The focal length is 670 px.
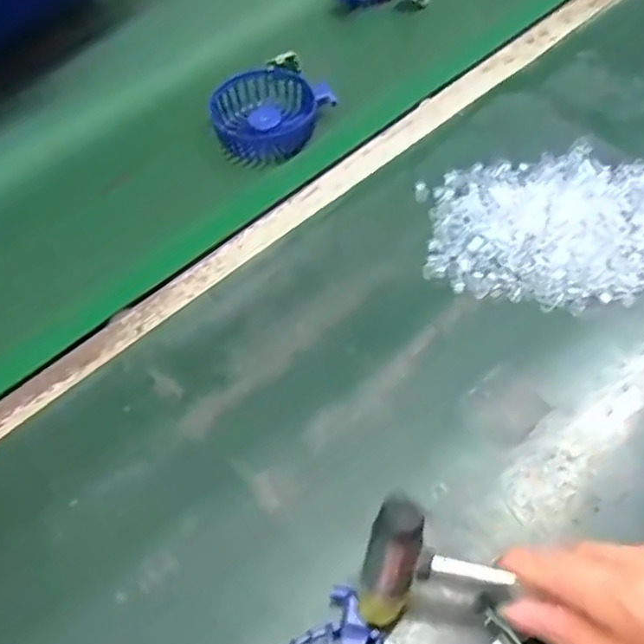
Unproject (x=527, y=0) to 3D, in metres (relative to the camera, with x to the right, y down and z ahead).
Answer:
(0.272, -0.426, 0.888)

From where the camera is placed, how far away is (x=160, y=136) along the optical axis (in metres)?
0.854

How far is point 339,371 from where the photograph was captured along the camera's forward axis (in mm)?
429

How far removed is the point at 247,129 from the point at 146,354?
0.221m

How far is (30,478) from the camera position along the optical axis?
0.400 metres

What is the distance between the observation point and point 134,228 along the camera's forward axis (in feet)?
2.812

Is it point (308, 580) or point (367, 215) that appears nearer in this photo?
point (308, 580)

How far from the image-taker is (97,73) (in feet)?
2.625

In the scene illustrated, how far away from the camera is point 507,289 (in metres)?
0.455

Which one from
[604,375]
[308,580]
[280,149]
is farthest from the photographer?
[280,149]

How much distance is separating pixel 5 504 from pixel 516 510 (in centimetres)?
29.2

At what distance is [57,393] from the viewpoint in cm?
43.2

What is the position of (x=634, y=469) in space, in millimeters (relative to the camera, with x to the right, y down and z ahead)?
(179, 85, 386)

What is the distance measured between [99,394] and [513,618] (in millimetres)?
273

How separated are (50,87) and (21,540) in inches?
22.83

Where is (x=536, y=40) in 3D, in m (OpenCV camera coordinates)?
(0.197, -0.259, 0.617)

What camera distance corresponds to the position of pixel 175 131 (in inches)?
34.03

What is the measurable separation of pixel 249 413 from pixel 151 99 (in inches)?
22.28

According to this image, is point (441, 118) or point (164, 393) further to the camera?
point (441, 118)

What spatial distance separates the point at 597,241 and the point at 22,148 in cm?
63.5

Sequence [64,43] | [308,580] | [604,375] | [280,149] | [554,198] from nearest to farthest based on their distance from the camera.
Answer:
[308,580]
[604,375]
[554,198]
[280,149]
[64,43]

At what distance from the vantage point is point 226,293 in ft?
1.545
